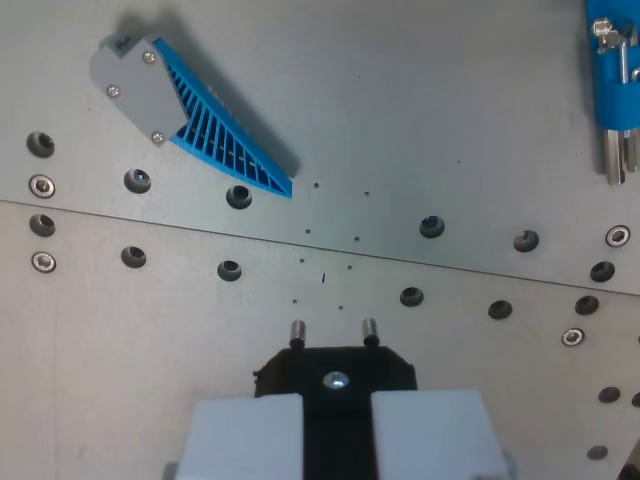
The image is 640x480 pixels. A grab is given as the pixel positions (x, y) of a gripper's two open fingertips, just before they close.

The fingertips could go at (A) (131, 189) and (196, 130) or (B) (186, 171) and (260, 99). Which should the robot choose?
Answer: B

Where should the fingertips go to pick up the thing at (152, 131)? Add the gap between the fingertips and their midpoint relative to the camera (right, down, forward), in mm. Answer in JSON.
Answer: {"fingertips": [[163, 152], [234, 91]], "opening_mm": 64, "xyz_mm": [-81, -80, 395]}

